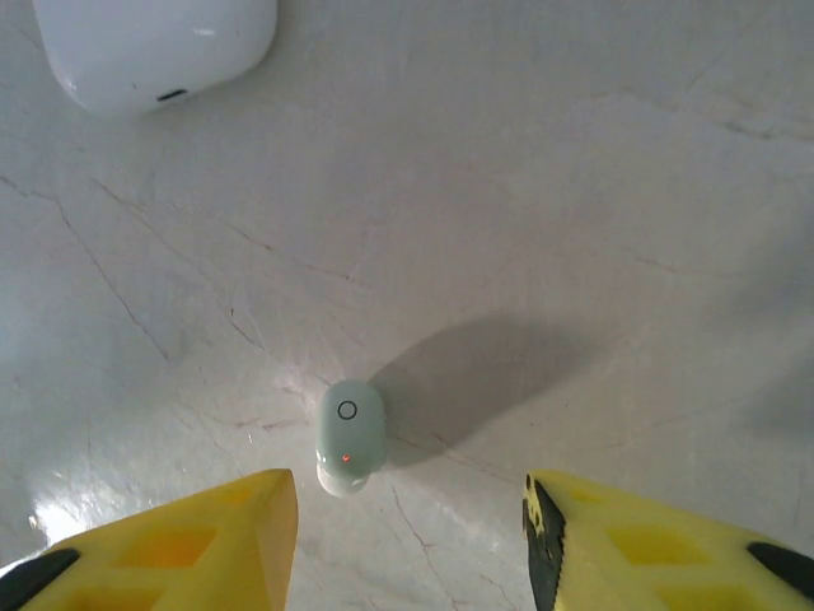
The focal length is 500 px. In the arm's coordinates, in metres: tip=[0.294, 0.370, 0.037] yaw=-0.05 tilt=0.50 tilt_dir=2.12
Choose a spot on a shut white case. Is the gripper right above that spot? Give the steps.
Shut white case: at (159, 45)
Spot straight below the gripper: (437, 456)
Error right in the image ≈ -0.057 m
Error up in the image ≈ 0.092 m
Image right, in the arm's axes = (cos(yaw), sin(yaw)) = (cos(-0.05), sin(-0.05)) = (0.999, -0.050)
Image up, in the arm's axes = (-sin(yaw), cos(yaw)) = (0.050, 0.999)
Move = error right × image right + error up × image up = -0.057 × (0.999, -0.050) + 0.092 × (0.050, 0.999) = (-0.052, 0.095) m
Target = tip + move = (0.294, 0.370) + (-0.052, 0.095) = (0.242, 0.465) m
Distance to move = √((-0.052)² + 0.095²) = 0.108 m
Lined up (within 0.02 m)? 0.108 ≥ 0.02, so no
